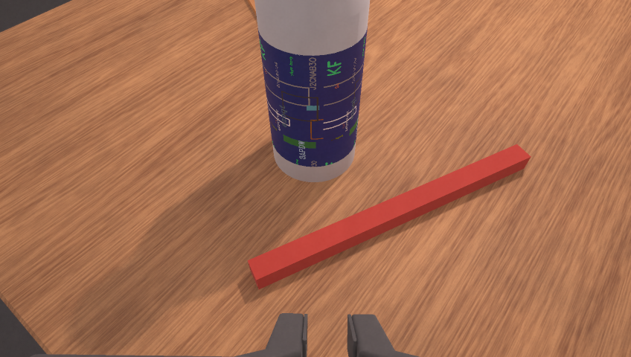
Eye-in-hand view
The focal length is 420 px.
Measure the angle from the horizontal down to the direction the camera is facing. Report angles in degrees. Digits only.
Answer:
51
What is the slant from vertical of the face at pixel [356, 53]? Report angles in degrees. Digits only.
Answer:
0
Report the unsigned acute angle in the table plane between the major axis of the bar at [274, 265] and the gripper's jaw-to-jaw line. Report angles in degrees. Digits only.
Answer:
27
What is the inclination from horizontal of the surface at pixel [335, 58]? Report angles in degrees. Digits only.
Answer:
90
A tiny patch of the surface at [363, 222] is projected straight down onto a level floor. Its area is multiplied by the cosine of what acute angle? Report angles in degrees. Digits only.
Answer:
0
